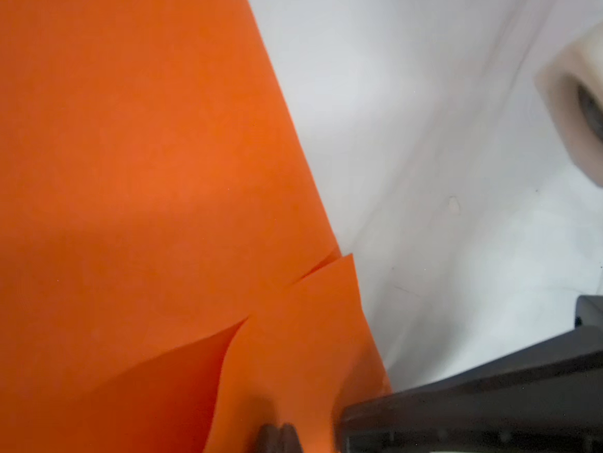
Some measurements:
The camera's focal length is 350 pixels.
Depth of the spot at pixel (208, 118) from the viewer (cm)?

7.6 cm or so.

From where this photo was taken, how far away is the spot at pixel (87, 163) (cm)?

It's 6.1 cm away.

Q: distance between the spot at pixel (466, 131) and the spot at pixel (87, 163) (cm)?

About 14.1 cm, straight-line.

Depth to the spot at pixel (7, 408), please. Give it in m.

I'd say 0.054 m.

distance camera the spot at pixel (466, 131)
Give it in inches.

The camera is 5.9 in from the spot at pixel (466, 131).

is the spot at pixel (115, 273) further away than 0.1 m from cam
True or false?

False.

